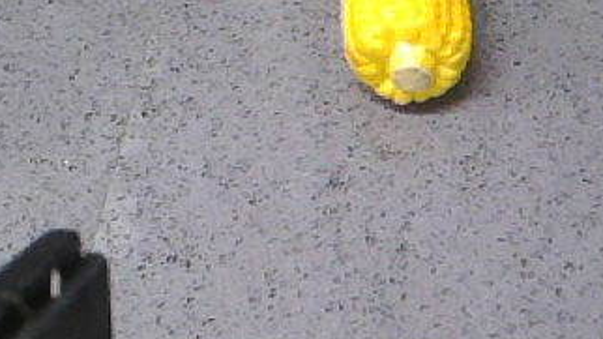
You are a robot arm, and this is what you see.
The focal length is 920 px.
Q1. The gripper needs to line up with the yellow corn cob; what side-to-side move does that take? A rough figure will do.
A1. The left/right gap between the gripper fingers and the yellow corn cob measures 2 centimeters right.

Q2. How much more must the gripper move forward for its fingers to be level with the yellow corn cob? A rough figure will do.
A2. The approach depth from the fingertips to the yellow corn cob is about 22 centimeters.

